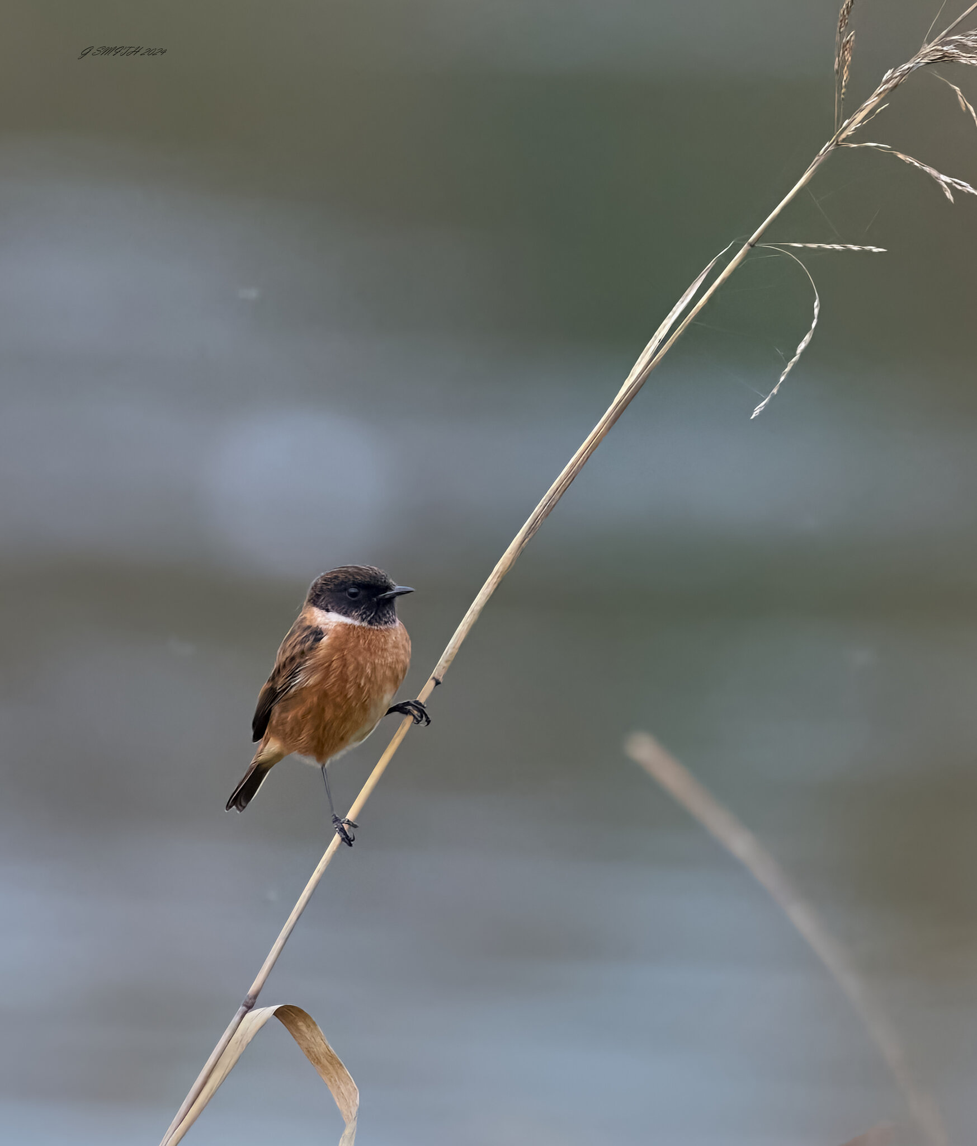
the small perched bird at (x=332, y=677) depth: 45 centimeters.
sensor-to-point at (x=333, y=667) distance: 46 centimeters.
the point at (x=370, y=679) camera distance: 44 centimeters.
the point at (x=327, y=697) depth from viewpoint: 45 centimeters.
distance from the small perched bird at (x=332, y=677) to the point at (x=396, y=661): 3 centimeters.
